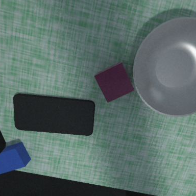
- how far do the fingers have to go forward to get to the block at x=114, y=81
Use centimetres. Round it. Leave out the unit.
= 18
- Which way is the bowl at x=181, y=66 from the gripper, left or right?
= right
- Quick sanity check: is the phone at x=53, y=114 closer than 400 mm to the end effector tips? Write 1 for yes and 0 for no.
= 1
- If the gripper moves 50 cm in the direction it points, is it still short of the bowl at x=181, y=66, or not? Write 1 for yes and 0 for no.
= 0
